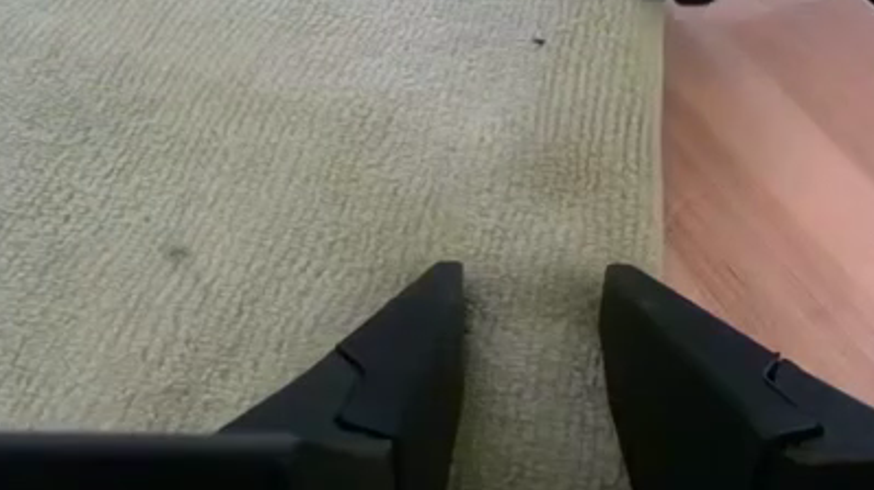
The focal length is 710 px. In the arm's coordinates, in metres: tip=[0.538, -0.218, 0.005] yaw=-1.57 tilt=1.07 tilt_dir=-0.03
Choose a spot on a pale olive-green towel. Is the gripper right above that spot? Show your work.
Pale olive-green towel: at (185, 84)
Going straight down, the gripper lands at: (535, 302)
Gap right in the picture ≈ -0.065 m
Gap up in the picture ≈ 0.046 m
Picture right, in the arm's axes = (cos(yaw), sin(yaw)) = (cos(-1.57), sin(-1.57)) = (0.001, -1.000)
Picture up, in the arm's axes = (-sin(yaw), cos(yaw)) = (1.000, 0.001)
Move = gap right · picture right + gap up · picture up = -0.065 · (0.001, -1.000) + 0.046 · (1.000, 0.001) = (0.046, 0.065) m
New position = tip + move = (0.538, -0.218) + (0.046, 0.065) = (0.584, -0.153) m
Distance to move = √(0.046² + 0.065²) = 0.080 m
Lined up (within 0.02 m)? 0.080 ≥ 0.02, so no
